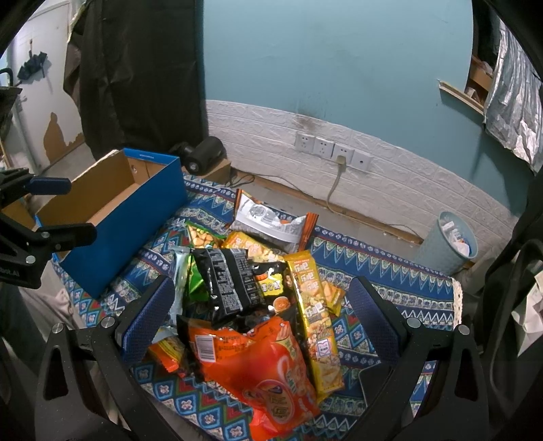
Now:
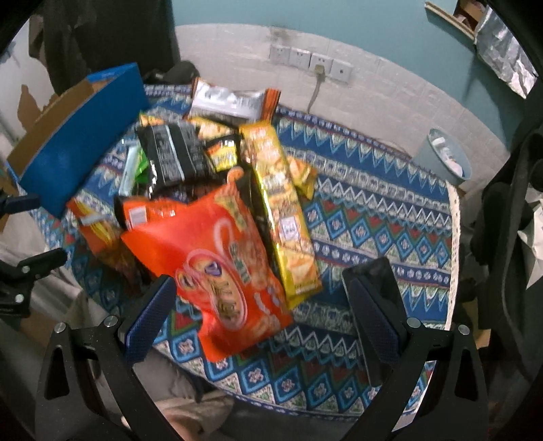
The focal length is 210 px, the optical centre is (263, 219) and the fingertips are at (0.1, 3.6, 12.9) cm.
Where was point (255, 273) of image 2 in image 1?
[299, 385]
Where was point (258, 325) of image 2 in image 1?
[299, 418]
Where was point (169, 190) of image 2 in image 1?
[229, 318]
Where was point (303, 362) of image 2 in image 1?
[325, 438]
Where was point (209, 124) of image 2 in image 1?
[253, 243]
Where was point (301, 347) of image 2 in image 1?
[325, 428]
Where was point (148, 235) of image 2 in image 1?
[224, 366]
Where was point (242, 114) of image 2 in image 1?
[284, 238]
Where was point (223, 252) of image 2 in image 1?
[284, 379]
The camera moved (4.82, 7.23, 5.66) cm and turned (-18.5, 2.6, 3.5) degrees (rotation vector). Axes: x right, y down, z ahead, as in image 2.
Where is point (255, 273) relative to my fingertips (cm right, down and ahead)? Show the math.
In image 1: (299, 385)
Lens distortion: too large to triangulate
Depth by eye ≈ 17.1 cm
Right of the camera = (x - centre x) · depth / focal length = (255 - 263) · 17.1 / 210 = -0.7 cm
Down from the camera = (y - centre y) · depth / focal length = (273 - 219) · 17.1 / 210 = 4.4 cm
Offset = (right, down, depth) - fingertips = (-0.7, 4.4, 17.1) - (0.1, 3.6, 12.9) = (-0.8, 0.8, 4.2) cm
Between the fingers? no
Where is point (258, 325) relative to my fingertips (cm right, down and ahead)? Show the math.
In image 1: (299, 418)
Lens distortion: too large to triangulate
Depth by eye ≈ 16.1 cm
Right of the camera ≈ -0.4 cm
Down from the camera ≈ 8.9 cm
Offset = (right, down, depth) - fingertips = (-0.4, 8.9, 16.1) - (0.1, 3.6, 12.9) = (-0.5, 5.3, 3.2) cm
Between the fingers? no
